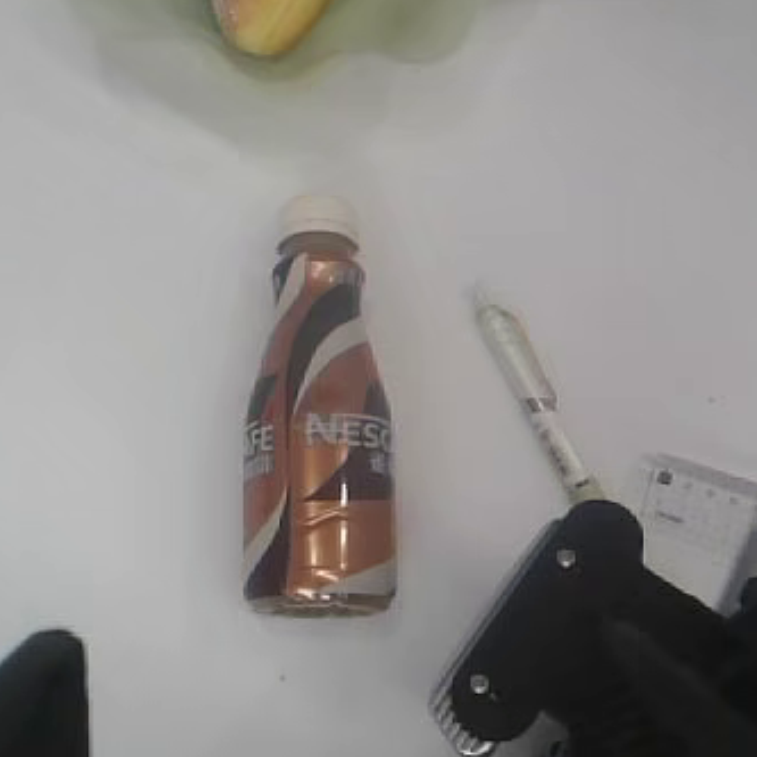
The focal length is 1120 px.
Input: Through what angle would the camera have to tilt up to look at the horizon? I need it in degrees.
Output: 73
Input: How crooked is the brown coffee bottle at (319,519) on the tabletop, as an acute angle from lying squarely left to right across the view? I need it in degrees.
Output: 89
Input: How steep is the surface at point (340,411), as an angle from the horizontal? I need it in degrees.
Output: 14
